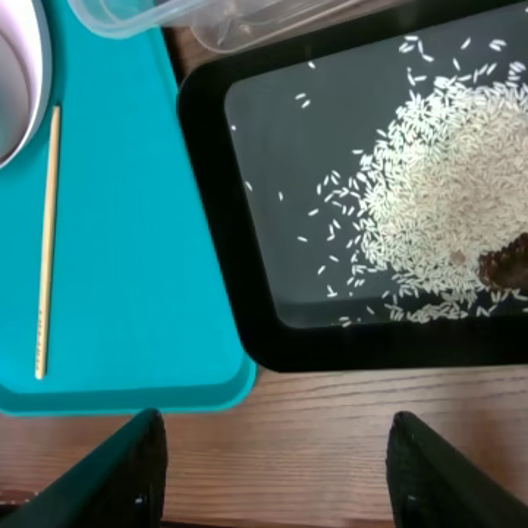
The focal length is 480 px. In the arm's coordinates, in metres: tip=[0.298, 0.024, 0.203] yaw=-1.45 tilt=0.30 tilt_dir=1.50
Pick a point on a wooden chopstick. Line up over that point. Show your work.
Wooden chopstick: at (55, 119)
Where the gripper would land: (378, 199)
Offset right in the image: about -0.221 m
Offset up in the image: about 0.039 m
Image right, in the arm's axes = (cos(yaw), sin(yaw)) = (cos(-1.45), sin(-1.45)) = (0.121, -0.993)
Image up, in the arm's axes = (-sin(yaw), cos(yaw)) = (0.993, 0.121)
Move = offset right * image right + offset up * image up = -0.221 * (0.121, -0.993) + 0.039 * (0.993, 0.121) = (0.012, 0.224) m
Goal = tip + move = (0.298, 0.024) + (0.012, 0.224) = (0.310, 0.248) m
Distance to move = sqrt(0.012^2 + 0.224^2) = 0.224 m
Lined up to begin with (within 0.02 m)? 0.224 >= 0.02, so no
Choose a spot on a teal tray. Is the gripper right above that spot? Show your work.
Teal tray: at (147, 351)
Where the gripper would land: (378, 199)
Offset right in the image: about -0.170 m
Offset up in the image: about -0.137 m
Image right, in the arm's axes = (cos(yaw), sin(yaw)) = (cos(-1.45), sin(-1.45)) = (0.121, -0.993)
Image up, in the arm's axes = (-sin(yaw), cos(yaw)) = (0.993, 0.121)
Move = offset right * image right + offset up * image up = -0.170 * (0.121, -0.993) + (-0.137) * (0.993, 0.121) = (-0.157, 0.152) m
Goal = tip + move = (0.298, 0.024) + (-0.157, 0.152) = (0.141, 0.176) m
Distance to move = sqrt((-0.157)^2 + 0.152^2) = 0.219 m
Lined up (within 0.02 m)? 0.219 >= 0.02, so no
